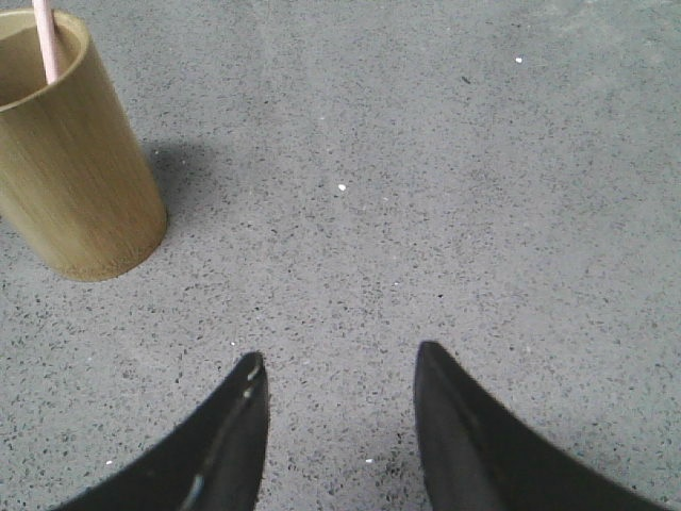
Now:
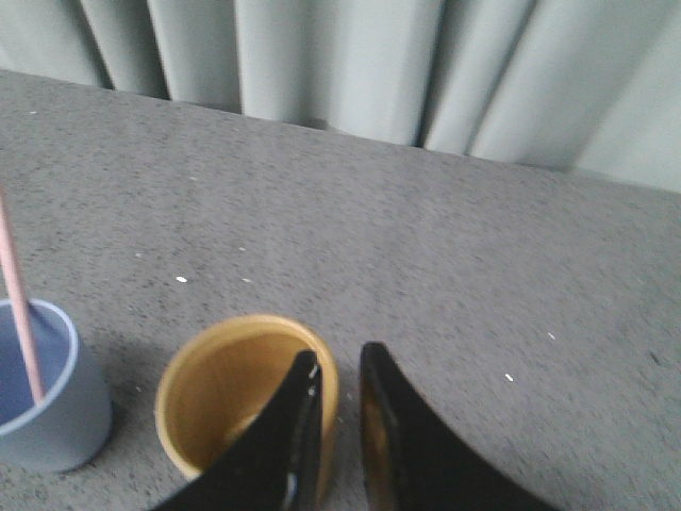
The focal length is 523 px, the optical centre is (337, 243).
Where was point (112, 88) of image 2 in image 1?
out of view
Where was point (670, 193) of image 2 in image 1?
out of view
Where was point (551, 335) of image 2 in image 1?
[370, 81]
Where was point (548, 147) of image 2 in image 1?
out of view
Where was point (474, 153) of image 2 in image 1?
out of view
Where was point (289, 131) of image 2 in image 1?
out of view
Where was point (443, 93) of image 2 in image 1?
out of view
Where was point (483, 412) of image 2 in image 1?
[310, 146]
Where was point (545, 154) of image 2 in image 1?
out of view
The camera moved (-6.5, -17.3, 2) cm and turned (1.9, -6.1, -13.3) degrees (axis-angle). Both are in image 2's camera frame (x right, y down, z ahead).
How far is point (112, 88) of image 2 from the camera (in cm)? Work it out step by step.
Same point in image 1: out of view, so can't triangulate
Depth ≈ 58.4 cm
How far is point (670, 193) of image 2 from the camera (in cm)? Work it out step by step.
Same point in image 1: out of view, so can't triangulate
Depth ≈ 50.6 cm
